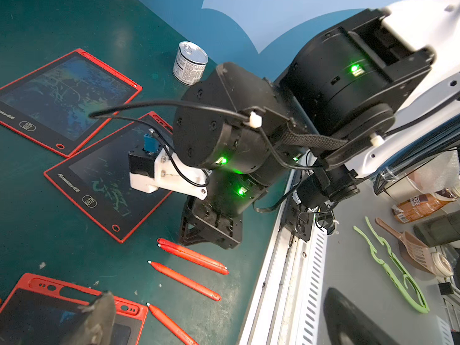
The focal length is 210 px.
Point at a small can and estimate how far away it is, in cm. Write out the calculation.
Location: (191, 59)
Edges: (176, 58), (204, 69)
Span in the image = sqrt((204 - 176)^2 + (69 - 58)^2) = 30 px
Actual span: about 6.8 cm
Distance from the camera = focal length * actual span / span in the image = 210 * 6.8 / 30 = 47.6 cm
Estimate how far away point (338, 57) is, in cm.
15.5
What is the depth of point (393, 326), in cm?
42.7
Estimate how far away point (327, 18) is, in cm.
51.4
